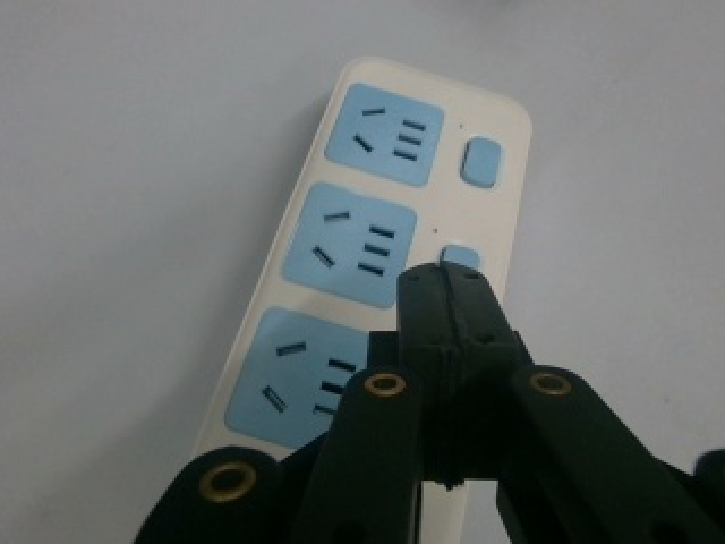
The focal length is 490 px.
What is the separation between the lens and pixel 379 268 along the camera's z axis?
145 millimetres

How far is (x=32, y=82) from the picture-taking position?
0.194 meters

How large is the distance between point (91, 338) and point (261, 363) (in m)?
0.067

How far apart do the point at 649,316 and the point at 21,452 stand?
21.5 cm

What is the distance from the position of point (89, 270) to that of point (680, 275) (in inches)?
8.64

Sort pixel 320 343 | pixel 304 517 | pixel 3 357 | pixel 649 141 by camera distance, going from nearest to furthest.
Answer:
pixel 304 517 < pixel 320 343 < pixel 3 357 < pixel 649 141

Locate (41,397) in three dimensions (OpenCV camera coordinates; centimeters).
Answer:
(-9.7, 3.8, 15.5)

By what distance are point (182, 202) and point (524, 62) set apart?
161 mm

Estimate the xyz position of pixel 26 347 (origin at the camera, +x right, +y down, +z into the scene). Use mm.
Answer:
(-105, 24, 160)

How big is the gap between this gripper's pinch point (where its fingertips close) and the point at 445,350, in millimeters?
40

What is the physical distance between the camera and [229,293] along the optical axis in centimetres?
17.0

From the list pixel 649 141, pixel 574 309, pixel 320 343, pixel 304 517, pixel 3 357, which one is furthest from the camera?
pixel 649 141

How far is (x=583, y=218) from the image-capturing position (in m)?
0.194

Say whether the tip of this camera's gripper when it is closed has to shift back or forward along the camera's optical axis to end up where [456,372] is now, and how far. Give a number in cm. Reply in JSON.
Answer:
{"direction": "back", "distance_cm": 4.0}

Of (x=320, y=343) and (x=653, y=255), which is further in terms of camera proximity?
(x=653, y=255)

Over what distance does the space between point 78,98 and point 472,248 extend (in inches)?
6.28

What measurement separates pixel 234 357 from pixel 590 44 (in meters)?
0.216

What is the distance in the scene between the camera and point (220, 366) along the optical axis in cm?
16.2

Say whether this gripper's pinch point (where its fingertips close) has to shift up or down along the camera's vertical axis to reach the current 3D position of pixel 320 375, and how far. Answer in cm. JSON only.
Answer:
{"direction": "down", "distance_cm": 2.0}

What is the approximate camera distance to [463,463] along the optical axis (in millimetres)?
70

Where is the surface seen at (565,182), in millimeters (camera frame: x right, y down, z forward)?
(84, -37, 199)

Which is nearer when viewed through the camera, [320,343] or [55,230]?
[320,343]

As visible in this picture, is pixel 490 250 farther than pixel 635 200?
No

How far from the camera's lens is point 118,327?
0.537 feet

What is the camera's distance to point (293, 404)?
13.0cm

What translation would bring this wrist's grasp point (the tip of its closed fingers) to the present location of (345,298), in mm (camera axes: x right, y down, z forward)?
(-21, 0, 28)

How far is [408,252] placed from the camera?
0.148m
